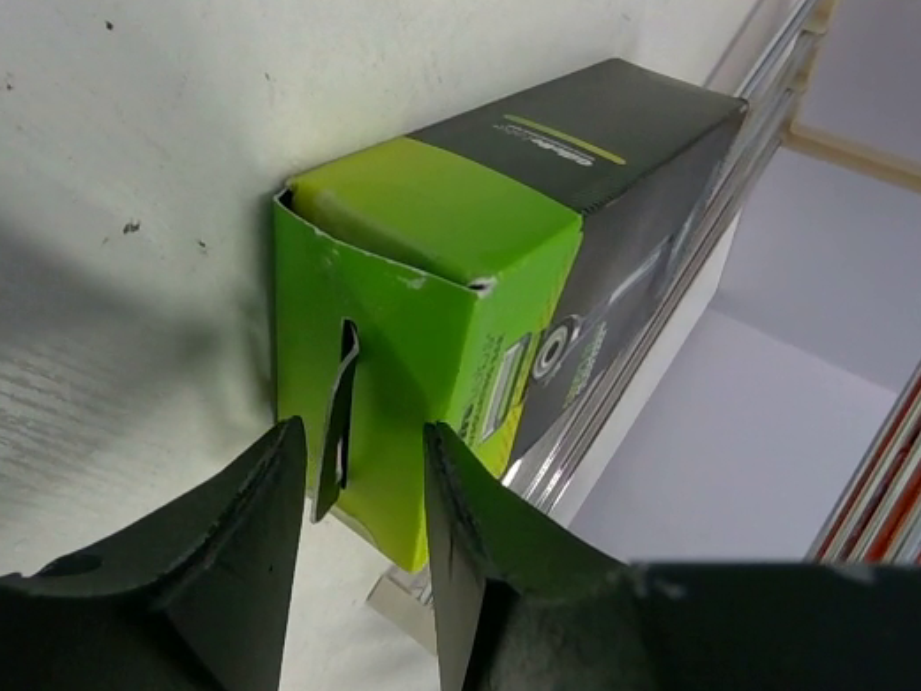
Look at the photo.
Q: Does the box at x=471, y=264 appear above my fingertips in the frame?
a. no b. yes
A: b
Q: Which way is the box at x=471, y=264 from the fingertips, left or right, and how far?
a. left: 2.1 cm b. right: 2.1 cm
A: b
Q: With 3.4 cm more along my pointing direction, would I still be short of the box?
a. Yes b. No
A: b
